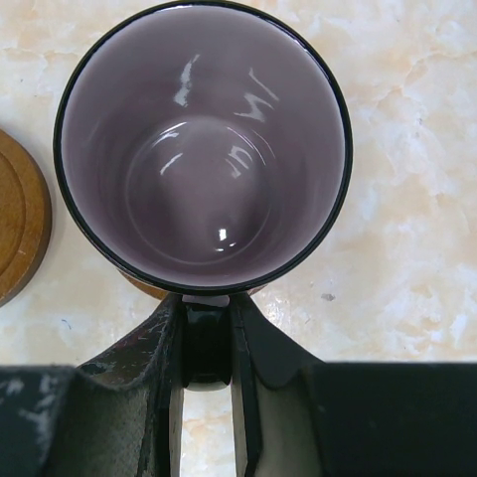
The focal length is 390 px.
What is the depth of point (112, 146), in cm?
13.6
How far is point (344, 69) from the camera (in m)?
0.223
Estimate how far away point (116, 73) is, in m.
0.121
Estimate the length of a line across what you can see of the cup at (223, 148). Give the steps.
Actual span ~ 8.3 cm
Edge pixels: (54, 148), (351, 148)
Span in pixels = 351 - 54 = 297 px
